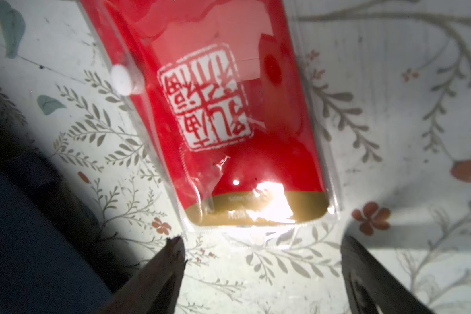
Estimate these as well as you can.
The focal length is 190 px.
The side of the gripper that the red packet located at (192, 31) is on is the left.
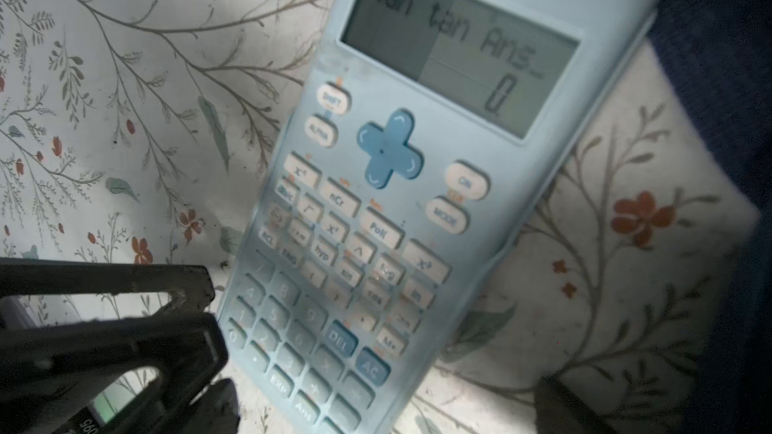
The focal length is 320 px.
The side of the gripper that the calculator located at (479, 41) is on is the right.
